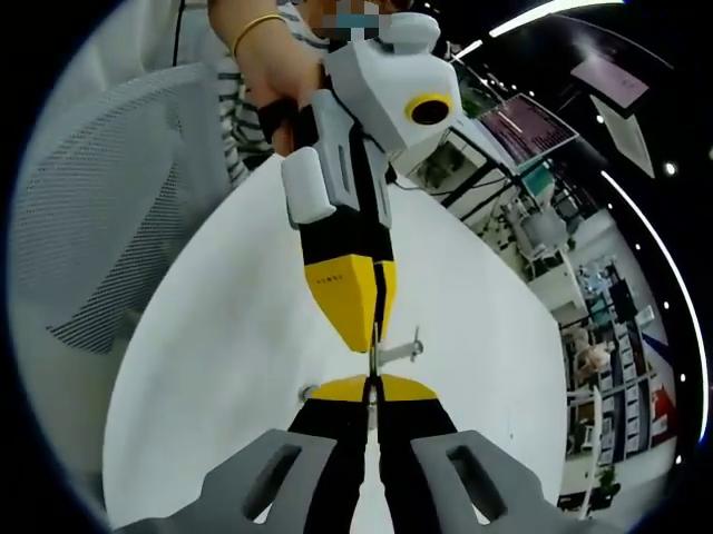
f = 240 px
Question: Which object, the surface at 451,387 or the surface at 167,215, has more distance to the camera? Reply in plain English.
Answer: The surface at 451,387 is further.

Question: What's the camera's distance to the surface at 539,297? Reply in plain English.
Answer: Estimated at 2.809 m.

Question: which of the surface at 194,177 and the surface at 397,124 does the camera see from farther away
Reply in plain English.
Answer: My answer is the surface at 194,177.

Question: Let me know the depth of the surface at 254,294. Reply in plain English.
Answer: 0.209 m.

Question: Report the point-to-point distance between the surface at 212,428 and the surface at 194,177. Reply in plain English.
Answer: Approximately 0.241 m.

